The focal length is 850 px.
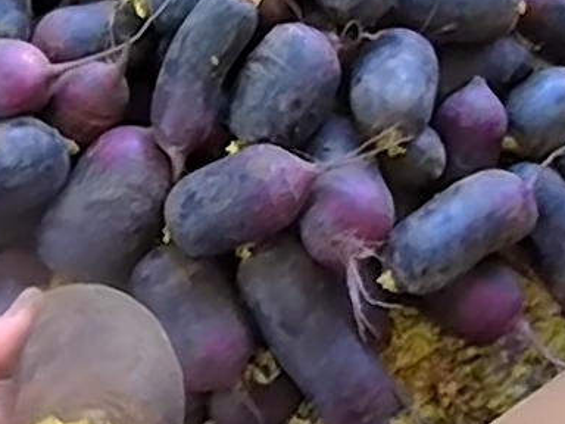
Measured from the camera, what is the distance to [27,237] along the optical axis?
635 mm

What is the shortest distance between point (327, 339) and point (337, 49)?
8.50 inches

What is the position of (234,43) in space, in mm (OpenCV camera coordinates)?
(-35, -123, 606)

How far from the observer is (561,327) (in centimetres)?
72.2

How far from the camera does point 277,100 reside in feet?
1.983

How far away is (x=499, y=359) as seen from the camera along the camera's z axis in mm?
711

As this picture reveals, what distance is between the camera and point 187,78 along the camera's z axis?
601mm

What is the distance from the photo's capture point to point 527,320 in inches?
28.57

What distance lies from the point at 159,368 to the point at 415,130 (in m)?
0.378

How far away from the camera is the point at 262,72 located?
60.7cm

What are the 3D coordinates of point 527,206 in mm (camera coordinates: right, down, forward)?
(186, -6, 647)

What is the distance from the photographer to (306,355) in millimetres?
618

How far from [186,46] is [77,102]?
94 mm

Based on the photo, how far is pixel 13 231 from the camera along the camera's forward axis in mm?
626

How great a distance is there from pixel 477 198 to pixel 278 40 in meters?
0.188

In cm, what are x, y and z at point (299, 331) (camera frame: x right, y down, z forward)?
(1.2, 8.3, 61.7)
